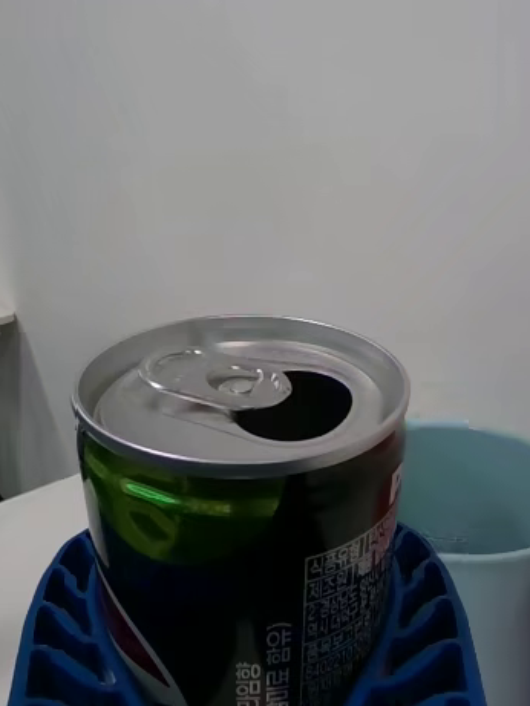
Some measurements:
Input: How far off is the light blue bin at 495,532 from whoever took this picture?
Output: 444 mm.
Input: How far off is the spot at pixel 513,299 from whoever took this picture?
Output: 421 mm.
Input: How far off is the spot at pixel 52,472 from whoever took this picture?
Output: 1570 mm.
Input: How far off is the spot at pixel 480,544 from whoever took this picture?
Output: 453 mm.
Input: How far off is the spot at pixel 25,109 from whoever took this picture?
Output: 1101 mm.
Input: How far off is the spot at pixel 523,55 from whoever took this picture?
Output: 377 mm.
